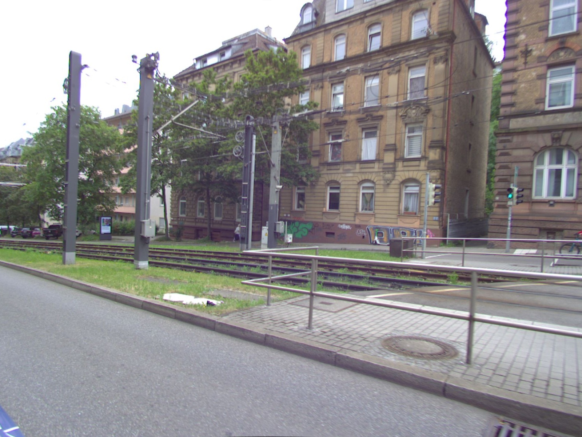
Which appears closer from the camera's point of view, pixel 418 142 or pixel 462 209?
pixel 418 142

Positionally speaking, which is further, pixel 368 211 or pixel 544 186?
pixel 368 211

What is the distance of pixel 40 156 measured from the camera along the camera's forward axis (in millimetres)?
34465

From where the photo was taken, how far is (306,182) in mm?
25080

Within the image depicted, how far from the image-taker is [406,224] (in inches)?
929

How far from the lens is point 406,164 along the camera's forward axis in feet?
77.6

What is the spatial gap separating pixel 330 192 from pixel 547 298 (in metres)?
20.6

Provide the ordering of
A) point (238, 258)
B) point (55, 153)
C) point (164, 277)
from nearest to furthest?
point (164, 277) < point (238, 258) < point (55, 153)

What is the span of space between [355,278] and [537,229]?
48.6 ft

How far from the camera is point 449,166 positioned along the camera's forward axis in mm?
24030

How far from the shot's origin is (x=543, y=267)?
12895mm

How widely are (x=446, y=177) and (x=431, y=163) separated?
4.62 feet

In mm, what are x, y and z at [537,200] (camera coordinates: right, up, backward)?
(12844, 932, -19799)

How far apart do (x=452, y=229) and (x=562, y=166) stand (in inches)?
245

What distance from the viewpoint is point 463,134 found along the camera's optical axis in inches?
1052

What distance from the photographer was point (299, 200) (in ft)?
99.4

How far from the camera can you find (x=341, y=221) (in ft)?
86.6

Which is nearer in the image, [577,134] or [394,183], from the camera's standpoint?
[577,134]

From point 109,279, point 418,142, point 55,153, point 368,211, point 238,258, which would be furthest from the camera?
point 55,153

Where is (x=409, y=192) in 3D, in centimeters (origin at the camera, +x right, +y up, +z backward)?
(757, 161, -2386)

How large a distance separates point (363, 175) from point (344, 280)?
1702 cm

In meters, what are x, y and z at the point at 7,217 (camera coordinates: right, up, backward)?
(-44.05, 0.15, -53.77)

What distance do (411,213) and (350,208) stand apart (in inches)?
168
